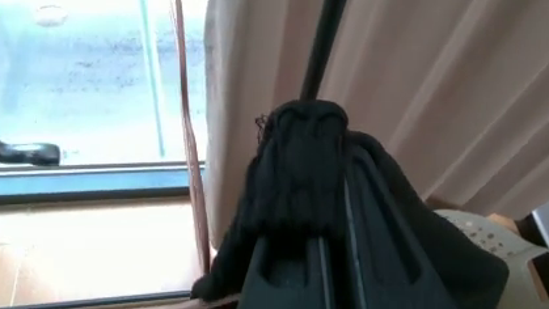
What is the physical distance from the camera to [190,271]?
1302 millimetres

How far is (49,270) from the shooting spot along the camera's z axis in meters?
1.234

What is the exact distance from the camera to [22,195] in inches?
53.09

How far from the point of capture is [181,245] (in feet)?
4.432

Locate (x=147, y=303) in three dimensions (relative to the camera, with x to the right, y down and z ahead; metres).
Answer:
(-0.366, 0.430, 1.215)

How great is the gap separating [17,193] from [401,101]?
1.194 metres

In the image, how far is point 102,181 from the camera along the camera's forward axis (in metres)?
1.427

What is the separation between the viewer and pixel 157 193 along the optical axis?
1450 mm

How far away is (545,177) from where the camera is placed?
48.30 inches

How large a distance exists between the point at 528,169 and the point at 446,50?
60.8 cm

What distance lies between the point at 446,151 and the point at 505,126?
15.4 cm

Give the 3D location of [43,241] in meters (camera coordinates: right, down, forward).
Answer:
(-0.692, 0.263, 1.282)

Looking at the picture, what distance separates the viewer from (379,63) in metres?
0.827

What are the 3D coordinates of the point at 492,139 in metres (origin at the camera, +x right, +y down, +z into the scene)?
(0.532, -0.037, 1.010)

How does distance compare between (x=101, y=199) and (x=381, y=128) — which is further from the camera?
(x=101, y=199)

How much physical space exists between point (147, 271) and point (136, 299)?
0.299 ft

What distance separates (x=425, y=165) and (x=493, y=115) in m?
0.243

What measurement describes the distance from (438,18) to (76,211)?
1187 mm

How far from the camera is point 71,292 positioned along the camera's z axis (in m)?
1.210
